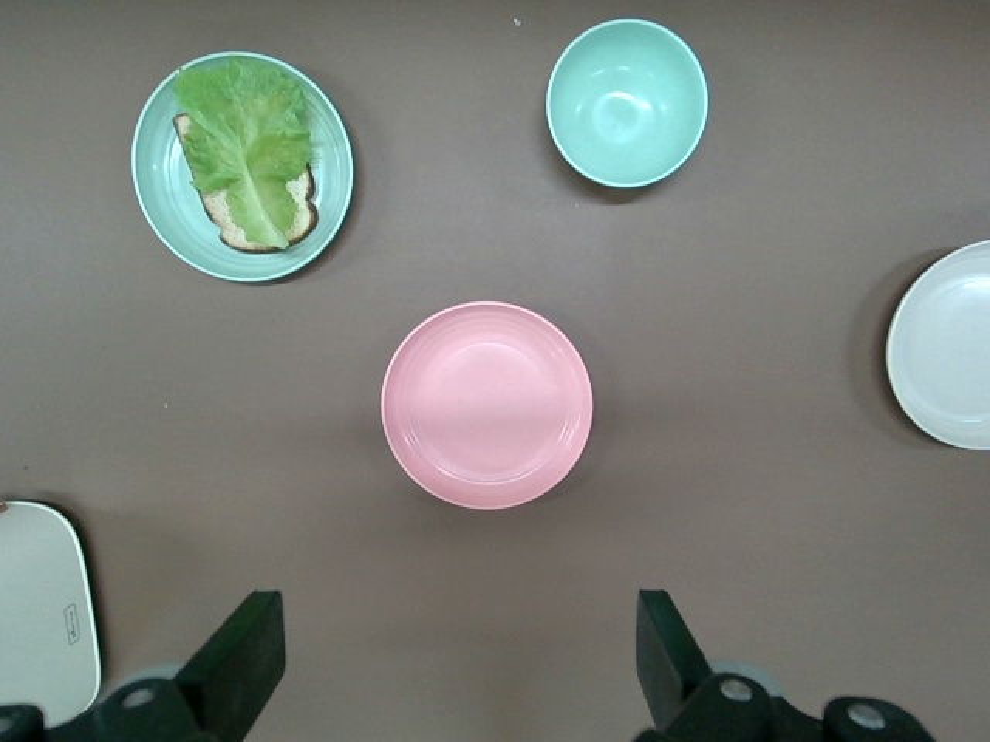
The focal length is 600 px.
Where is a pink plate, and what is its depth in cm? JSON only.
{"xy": [488, 402], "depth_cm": 58.3}
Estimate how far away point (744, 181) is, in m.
0.556
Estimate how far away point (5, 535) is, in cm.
53.4
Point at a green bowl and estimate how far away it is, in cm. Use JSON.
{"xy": [627, 104], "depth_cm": 53.4}
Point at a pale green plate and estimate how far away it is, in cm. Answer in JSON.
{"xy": [147, 186], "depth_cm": 54.4}
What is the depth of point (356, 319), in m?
0.577
